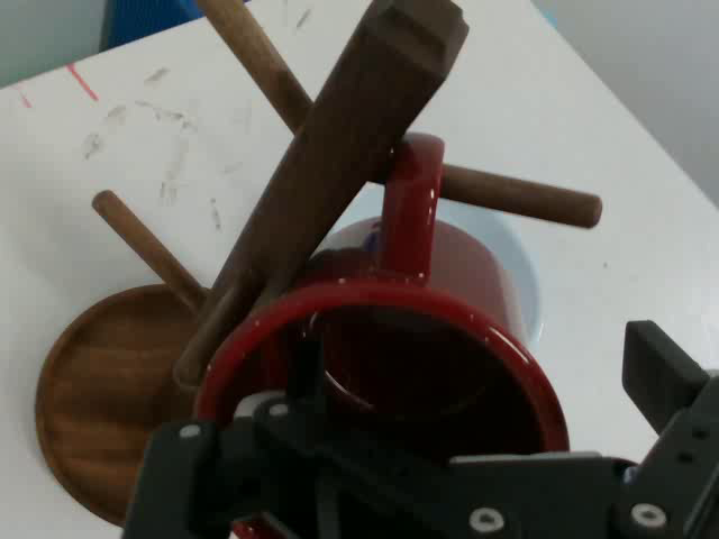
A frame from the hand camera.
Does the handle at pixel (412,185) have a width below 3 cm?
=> yep
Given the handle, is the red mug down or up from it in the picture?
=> down
